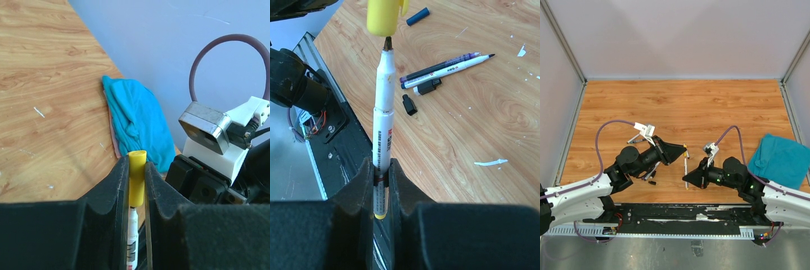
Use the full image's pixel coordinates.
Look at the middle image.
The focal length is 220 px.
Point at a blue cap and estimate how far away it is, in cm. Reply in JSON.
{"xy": [416, 16], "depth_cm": 36.9}
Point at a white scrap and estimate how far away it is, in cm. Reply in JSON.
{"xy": [491, 163], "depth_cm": 23.9}
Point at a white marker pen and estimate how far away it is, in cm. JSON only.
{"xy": [385, 106], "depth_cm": 9.9}
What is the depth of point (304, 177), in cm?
42.9
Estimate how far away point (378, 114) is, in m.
0.102
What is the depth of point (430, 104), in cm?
31.0
